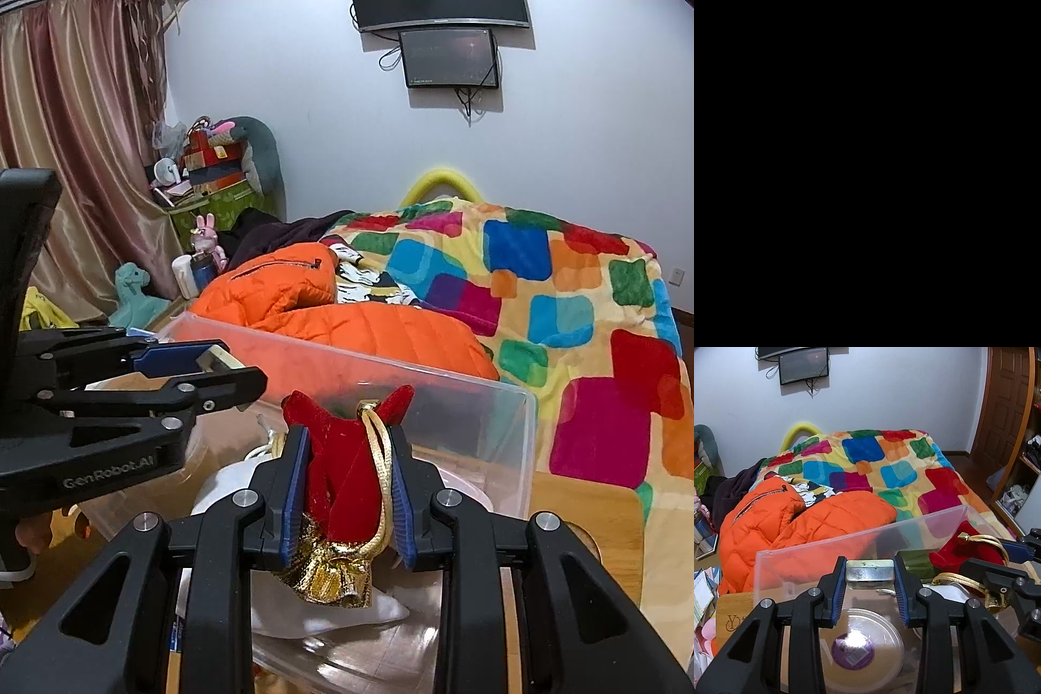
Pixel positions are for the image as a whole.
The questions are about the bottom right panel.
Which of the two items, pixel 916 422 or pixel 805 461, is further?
pixel 916 422

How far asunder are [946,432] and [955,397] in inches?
19.52

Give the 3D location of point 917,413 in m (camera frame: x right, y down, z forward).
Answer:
(0.530, -1.141, 1.426)

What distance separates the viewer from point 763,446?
3.891ft

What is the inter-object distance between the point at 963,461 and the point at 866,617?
240.5cm

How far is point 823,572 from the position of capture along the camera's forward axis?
175 mm

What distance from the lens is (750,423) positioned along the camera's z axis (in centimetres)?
97.4

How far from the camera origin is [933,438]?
67.66 inches

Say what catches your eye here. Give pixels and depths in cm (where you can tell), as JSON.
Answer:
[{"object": "wooden worktop", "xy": [734, 609]}, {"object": "clear plastic bin", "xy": [924, 523]}, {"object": "dark green bottle", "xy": [916, 559], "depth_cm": 17.1}, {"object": "patchwork blanket", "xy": [884, 467], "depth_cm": 61.8}, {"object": "small metal tin", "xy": [870, 574], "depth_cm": 10.6}, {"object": "orange padded jacket", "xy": [796, 528], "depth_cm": 25.8}]

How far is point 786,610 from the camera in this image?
0.217ft

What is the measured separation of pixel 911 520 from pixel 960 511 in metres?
0.08

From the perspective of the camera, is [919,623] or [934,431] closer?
[919,623]

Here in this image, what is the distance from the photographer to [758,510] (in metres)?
0.26

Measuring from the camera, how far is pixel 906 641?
0.14 meters

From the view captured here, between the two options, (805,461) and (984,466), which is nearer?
(805,461)

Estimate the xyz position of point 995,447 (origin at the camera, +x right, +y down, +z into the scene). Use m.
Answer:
(1.588, -0.907, 1.427)

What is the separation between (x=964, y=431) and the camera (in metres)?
1.72

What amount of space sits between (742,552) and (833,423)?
143.1 cm
